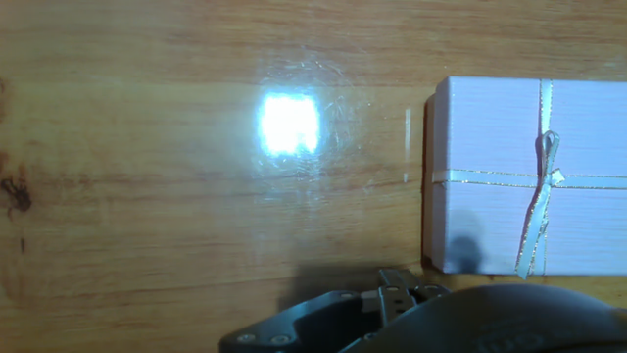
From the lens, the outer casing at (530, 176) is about 340 mm away.
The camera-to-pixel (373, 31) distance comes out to 414 mm.
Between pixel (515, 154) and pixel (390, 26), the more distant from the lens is pixel (390, 26).
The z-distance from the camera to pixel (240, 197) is 407 mm.
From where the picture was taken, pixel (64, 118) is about 402 mm away.
